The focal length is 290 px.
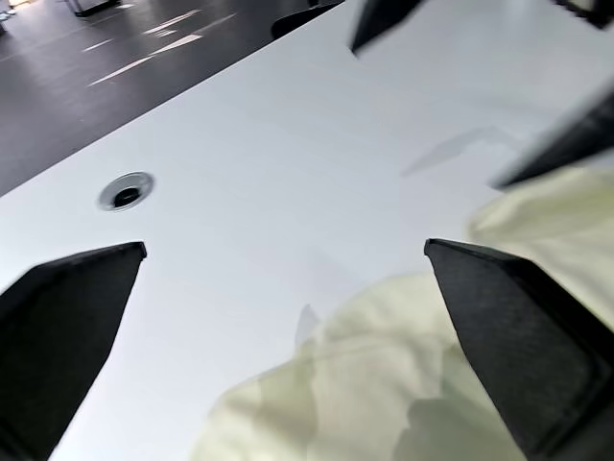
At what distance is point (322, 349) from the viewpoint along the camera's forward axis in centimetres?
17.4

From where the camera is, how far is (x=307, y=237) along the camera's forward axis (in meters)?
0.237

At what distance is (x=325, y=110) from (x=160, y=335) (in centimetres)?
31.3

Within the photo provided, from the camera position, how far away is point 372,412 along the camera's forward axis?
14.8cm

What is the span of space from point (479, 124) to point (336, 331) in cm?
26.2

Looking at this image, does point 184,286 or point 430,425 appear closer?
point 430,425

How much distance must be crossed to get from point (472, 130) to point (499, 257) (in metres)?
0.280

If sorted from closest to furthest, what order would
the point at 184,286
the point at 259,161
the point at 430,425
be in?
the point at 430,425 < the point at 184,286 < the point at 259,161

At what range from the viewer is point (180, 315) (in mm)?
210

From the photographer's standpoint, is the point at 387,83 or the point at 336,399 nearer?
the point at 336,399

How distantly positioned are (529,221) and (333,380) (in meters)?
0.178

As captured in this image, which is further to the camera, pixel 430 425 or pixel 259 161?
pixel 259 161

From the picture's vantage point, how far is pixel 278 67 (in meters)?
0.472

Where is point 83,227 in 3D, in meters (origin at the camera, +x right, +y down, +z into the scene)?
(-0.230, -0.017, 0.300)

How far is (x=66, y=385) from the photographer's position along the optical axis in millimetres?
65

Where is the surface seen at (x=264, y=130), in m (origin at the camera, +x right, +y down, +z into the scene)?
(-0.054, -0.143, 0.364)

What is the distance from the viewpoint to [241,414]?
0.160 m

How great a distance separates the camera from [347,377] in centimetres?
16.1

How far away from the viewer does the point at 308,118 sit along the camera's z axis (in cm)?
36.6

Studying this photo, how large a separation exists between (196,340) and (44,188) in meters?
0.325

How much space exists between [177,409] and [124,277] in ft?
0.383

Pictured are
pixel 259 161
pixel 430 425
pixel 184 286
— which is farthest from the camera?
pixel 259 161

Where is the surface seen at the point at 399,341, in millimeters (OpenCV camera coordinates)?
(54, 57, 169)
